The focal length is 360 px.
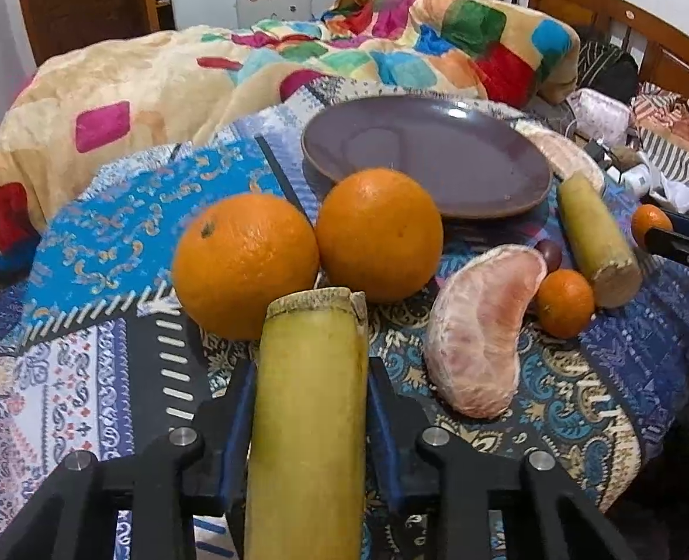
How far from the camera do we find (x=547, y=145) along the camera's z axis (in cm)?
28.1

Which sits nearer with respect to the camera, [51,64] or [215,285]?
[215,285]

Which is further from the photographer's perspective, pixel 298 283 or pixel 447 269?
pixel 447 269

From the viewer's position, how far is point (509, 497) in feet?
0.210

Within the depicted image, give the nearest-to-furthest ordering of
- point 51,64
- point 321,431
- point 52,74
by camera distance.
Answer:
point 321,431, point 52,74, point 51,64

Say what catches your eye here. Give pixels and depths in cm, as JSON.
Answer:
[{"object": "small dark fruit", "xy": [550, 252], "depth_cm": 18.8}, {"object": "purple plate", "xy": [427, 164], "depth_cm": 25.9}]

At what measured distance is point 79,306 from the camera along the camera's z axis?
0.171 metres

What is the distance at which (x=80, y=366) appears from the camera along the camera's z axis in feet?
0.478

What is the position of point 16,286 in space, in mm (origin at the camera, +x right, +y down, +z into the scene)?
(-503, 11, 381)

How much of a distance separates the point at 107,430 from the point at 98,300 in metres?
0.084

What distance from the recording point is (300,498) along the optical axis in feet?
0.261

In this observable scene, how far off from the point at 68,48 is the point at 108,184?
239.2 cm

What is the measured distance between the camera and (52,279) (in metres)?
0.185

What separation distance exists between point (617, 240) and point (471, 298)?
0.357 ft

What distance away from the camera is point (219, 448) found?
73mm

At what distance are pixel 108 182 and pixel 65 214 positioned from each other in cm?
13.4

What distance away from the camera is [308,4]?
1320 mm

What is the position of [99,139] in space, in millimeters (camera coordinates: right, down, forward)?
(-338, -199, 388)
